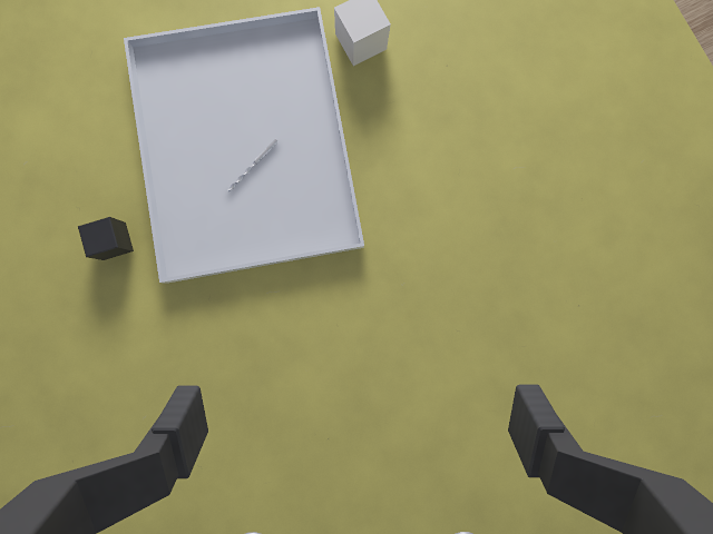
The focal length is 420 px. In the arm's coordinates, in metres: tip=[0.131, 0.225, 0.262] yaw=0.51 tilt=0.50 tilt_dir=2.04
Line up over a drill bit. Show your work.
Drill bit: at (254, 164)
Spot straight below the gripper: (351, 338)
Gap right in the image ≈ -0.081 m
Gap up in the image ≈ 0.145 m
Image right, in the arm's axes = (cos(yaw), sin(yaw)) = (cos(0.51), sin(0.51)) = (0.873, 0.488)
Image up, in the arm's axes = (-sin(yaw), cos(yaw)) = (-0.488, 0.873)
Move = gap right × image right + gap up × image up = -0.081 × (0.873, 0.488) + 0.145 × (-0.488, 0.873) = (-0.141, 0.087) m
New position = tip + move = (0.131, 0.225) + (-0.141, 0.087) = (-0.010, 0.312) m
Distance to move = √((-0.141)² + 0.087²) = 0.166 m
Lined up to begin with (within 0.02 m)? 0.166 ≥ 0.02, so no
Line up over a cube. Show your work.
Cube: at (105, 238)
Spot straight below the gripper: (351, 338)
Gap right in the image ≈ -0.190 m
Gap up in the image ≈ 0.079 m
Image right, in the arm's axes = (cos(yaw), sin(yaw)) = (cos(0.51), sin(0.51)) = (0.873, 0.488)
Image up, in the arm's axes = (-sin(yaw), cos(yaw)) = (-0.488, 0.873)
Move = gap right × image right + gap up × image up = -0.190 × (0.873, 0.488) + 0.079 × (-0.488, 0.873) = (-0.204, -0.024) m
New position = tip + move = (0.131, 0.225) + (-0.204, -0.024) = (-0.073, 0.201) m
Distance to move = √((-0.204)² + (-0.024)²) = 0.205 m
Lined up to begin with (within 0.02 m)? 0.205 ≥ 0.02, so no
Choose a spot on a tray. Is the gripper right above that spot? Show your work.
Tray: at (224, 127)
Spot straight below the gripper: (351, 338)
Gap right in the image ≈ -0.108 m
Gap up in the image ≈ 0.178 m
Image right, in the arm's axes = (cos(yaw), sin(yaw)) = (cos(0.51), sin(0.51)) = (0.873, 0.488)
Image up, in the arm's axes = (-sin(yaw), cos(yaw)) = (-0.488, 0.873)
Move = gap right × image right + gap up × image up = -0.108 × (0.873, 0.488) + 0.178 × (-0.488, 0.873) = (-0.181, 0.103) m
New position = tip + move = (0.131, 0.225) + (-0.181, 0.103) = (-0.050, 0.328) m
Distance to move = √((-0.181)² + 0.103²) = 0.208 m
Lined up (within 0.02 m)? 0.208 ≥ 0.02, so no
